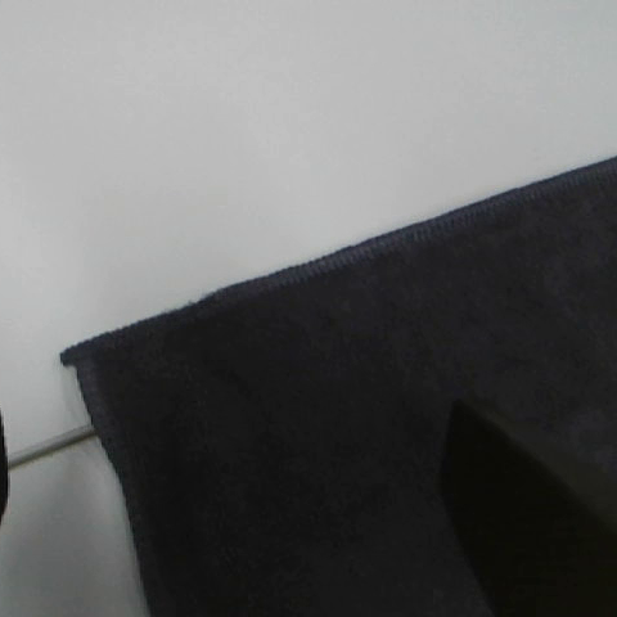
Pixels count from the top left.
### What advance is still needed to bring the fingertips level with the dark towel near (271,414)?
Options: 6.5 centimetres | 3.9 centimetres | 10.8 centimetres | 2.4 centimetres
6.5 centimetres

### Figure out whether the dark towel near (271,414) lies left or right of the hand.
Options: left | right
right

